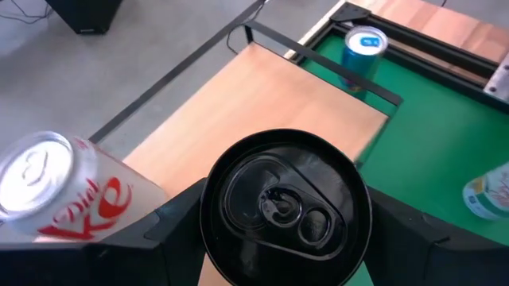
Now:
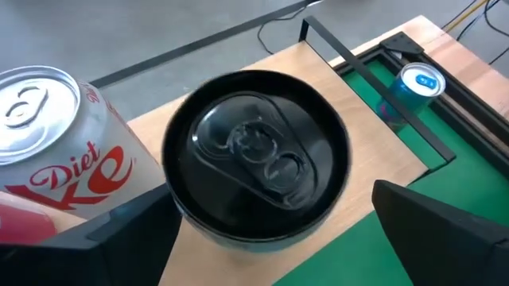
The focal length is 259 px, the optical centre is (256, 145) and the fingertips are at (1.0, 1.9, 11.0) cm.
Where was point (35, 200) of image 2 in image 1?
[62, 236]
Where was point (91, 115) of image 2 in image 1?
[84, 159]
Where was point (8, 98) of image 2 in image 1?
[20, 165]
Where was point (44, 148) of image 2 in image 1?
[57, 193]
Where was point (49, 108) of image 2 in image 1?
[51, 163]
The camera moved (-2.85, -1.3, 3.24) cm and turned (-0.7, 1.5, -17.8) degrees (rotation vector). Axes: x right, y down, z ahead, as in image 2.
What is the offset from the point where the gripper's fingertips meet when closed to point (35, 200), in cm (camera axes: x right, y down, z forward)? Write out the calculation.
Same point in image 1: (62, 236)
Lens distortion: small
Without the rotation = (62, 236) rotated by (0.7, -1.5, 17.8) degrees = (33, 169)
Disparity in y = 169 - 200 = -31 px
Pixels from centre = 169 - 145 = 24 px
Depth = (focal length × move down - pixels from centre × move ahead) / disparity = (259 × (-1.3) - 24 × 3.24) / (-31) = (-336.7 - 77.76) / (-31) = -414.46 / (-31) = 13.4 cm
Right of the camera ≈ -11.7 cm
Down from the camera ≈ 2.9 cm
From the fingertips = (right, down, depth) - fingertips = (-11.7, 2.9, 13.4) - (1.0, 1.9, 11.0) = (-12.7, 1.0, 2.4) cm
Between the fingers? no
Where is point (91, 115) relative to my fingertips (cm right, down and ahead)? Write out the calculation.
Same point in image 1: (84, 159)
Lens distortion: small, but the point shifts too little to triangulate reliably
Estimated depth ≈ 12.6 cm
Right of the camera ≈ -8.2 cm
Down from the camera ≈ -1.5 cm
From the fingertips = (right, down, depth) - fingertips = (-8.2, -1.5, 12.6) - (1.0, 1.9, 11.0) = (-9.2, -3.4, 1.6) cm
Between the fingers? no
